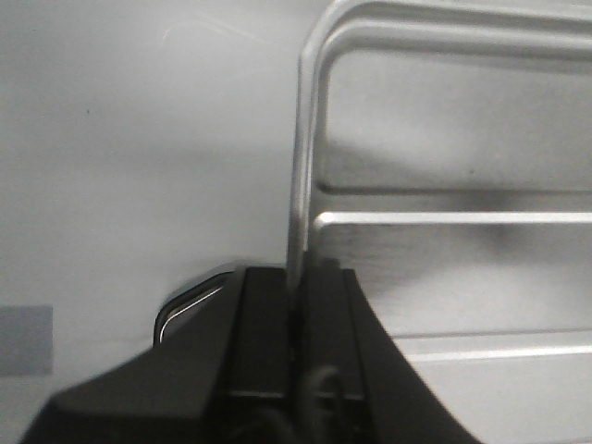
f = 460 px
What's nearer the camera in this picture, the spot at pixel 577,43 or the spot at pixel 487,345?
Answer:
The spot at pixel 577,43 is nearer the lens.
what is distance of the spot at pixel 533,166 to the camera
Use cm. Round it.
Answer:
The camera is 15 cm from the spot at pixel 533,166.
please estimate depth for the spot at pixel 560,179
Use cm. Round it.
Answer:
It's about 15 cm away.
